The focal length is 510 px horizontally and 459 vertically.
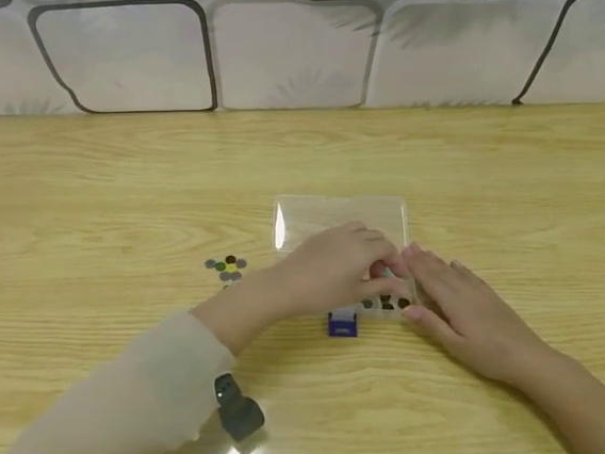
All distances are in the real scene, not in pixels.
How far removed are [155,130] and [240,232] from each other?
0.723ft

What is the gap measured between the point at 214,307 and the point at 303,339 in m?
0.126

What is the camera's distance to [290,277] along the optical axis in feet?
1.302

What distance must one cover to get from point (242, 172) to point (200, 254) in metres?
0.132

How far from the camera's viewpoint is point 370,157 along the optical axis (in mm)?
627

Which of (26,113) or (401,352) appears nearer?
(401,352)

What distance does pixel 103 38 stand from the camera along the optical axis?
0.546m

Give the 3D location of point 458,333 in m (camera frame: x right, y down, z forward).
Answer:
(0.133, 0.100, 0.465)

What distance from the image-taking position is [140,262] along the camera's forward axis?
52.8 cm

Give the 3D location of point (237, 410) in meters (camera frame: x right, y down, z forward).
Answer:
(-0.049, 0.150, 0.393)

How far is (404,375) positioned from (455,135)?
34.3 cm

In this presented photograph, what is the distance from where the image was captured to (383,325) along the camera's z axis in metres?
0.496

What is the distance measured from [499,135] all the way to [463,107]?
0.217ft

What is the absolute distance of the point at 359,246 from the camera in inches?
16.93

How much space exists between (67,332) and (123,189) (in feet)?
0.631

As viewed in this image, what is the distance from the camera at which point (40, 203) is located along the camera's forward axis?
56.5 cm

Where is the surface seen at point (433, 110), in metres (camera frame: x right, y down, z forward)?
(0.174, -0.173, 0.687)

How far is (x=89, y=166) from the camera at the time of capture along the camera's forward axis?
0.604m

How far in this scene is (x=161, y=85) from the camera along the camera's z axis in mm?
622

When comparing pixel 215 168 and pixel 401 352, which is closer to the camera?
pixel 401 352
